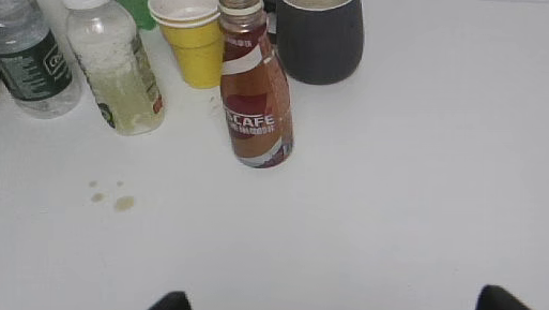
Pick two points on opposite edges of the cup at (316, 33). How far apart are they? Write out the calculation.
Real size ~ 8.4 cm
Edge pixels: (277, 33), (363, 33)
Size in the image = 363 - 277 = 86 px
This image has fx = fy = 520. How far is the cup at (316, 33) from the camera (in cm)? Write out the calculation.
Distance = focal length * real size / size in the image = 520 * 8.4 / 86 = 50.8 cm
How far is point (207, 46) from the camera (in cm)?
49.8
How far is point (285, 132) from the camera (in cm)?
44.9
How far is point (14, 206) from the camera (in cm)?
44.1
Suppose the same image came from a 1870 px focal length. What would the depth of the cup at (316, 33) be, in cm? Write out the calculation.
Distance = focal length * real size / size in the image = 1870 * 8.4 / 86 = 182.7 cm
